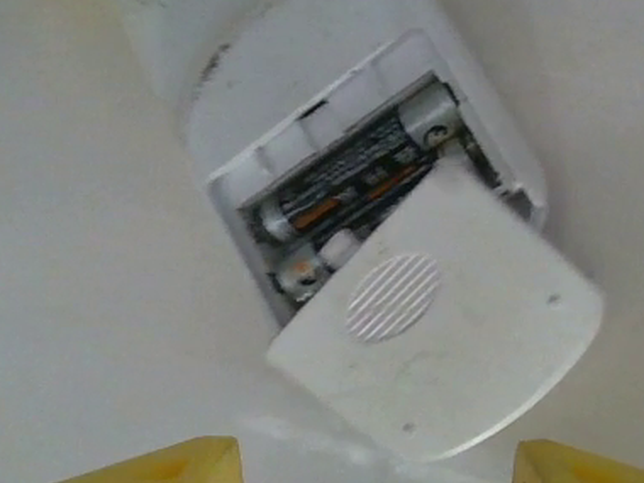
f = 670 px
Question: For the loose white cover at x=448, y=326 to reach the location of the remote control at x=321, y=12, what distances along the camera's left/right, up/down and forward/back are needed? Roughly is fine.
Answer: left by 21 millimeters; up by 52 millimeters; forward by 6 millimeters

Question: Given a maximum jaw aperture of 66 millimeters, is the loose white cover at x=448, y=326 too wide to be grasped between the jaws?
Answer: no

